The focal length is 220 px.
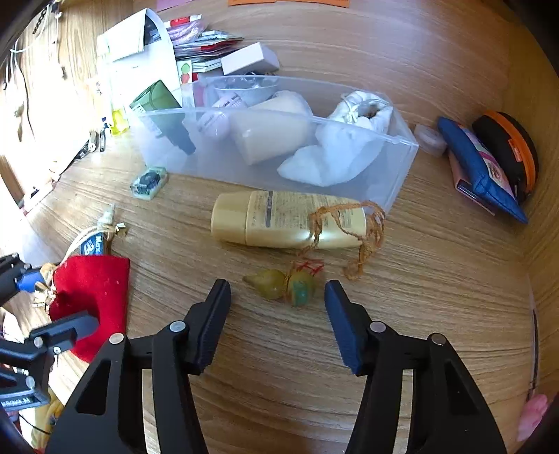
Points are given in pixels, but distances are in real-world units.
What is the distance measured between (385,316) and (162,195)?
208 mm

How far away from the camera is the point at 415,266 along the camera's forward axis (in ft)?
0.457

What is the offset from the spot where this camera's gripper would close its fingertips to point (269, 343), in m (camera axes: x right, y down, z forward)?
(-0.005, 0.024, -0.022)

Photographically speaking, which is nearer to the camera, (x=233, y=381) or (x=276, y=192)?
(x=233, y=381)

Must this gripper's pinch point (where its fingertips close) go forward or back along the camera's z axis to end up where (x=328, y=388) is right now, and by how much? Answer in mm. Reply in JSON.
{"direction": "back", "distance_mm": 39}

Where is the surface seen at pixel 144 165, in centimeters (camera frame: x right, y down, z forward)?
(-16.1, -8.2, 22.1)

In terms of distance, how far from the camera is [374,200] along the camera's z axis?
5.96 inches

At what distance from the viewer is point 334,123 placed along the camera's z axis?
117 mm

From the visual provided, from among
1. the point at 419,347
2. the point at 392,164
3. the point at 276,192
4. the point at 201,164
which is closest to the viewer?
the point at 419,347

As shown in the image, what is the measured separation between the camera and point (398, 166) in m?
0.121

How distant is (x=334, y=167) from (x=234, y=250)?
0.091m

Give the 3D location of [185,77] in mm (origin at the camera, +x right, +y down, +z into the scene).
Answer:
(-137, -235, 244)

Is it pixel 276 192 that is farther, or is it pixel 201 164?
pixel 201 164

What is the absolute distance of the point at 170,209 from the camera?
0.172 m

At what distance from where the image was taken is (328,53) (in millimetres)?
257

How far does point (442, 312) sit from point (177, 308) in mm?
180

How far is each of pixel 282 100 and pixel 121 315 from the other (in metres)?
0.213

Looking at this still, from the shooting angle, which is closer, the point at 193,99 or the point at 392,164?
the point at 392,164

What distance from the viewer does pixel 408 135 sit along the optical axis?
0.371ft

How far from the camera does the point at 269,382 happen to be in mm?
93

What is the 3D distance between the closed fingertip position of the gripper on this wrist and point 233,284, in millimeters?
28

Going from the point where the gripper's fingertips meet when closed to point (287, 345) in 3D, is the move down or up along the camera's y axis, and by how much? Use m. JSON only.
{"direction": "down", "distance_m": 0.025}

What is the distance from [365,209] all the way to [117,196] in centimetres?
24.1

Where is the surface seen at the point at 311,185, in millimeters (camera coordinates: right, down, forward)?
(28, -37, 167)

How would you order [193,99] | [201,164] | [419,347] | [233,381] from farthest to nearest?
[193,99] > [201,164] > [233,381] > [419,347]

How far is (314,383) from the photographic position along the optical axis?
92mm

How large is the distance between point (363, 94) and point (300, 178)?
3.79 inches
